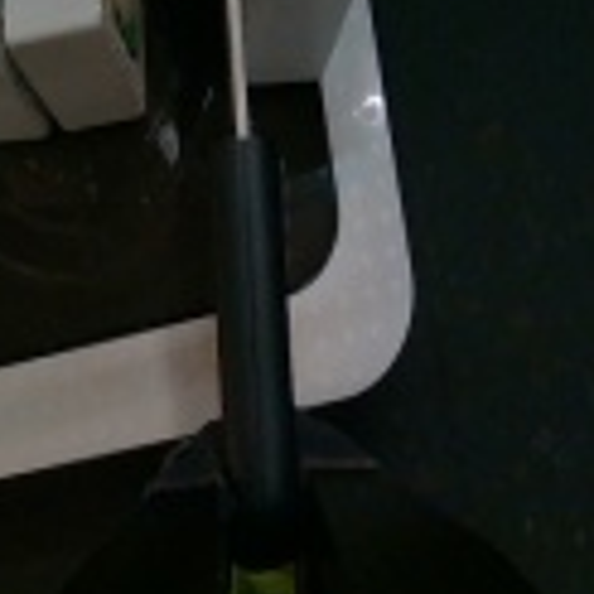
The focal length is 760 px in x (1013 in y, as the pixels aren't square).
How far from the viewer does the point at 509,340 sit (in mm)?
200

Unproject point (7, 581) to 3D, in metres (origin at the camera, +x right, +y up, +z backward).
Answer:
(-0.079, -0.058, -0.196)

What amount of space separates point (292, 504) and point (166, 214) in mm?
89

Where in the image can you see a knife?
(229, 181)

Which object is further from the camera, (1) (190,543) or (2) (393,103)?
(2) (393,103)

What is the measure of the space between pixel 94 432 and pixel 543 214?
0.122 metres

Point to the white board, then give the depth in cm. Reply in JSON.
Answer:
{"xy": [60, 422], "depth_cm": 17.5}

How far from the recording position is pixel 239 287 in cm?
11.8

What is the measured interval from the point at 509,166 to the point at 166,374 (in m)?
0.100

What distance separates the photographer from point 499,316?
0.201 m

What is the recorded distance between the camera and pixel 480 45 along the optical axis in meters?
0.216

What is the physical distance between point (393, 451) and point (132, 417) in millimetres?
67

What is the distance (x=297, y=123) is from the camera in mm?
184

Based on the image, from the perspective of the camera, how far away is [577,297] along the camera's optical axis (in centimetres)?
20.1

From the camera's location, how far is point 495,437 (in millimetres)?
195

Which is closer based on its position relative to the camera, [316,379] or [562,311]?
[316,379]

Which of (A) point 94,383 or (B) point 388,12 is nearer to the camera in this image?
(A) point 94,383

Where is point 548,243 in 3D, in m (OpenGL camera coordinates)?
(0.064, 0.010, -0.204)

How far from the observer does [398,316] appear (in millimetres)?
173
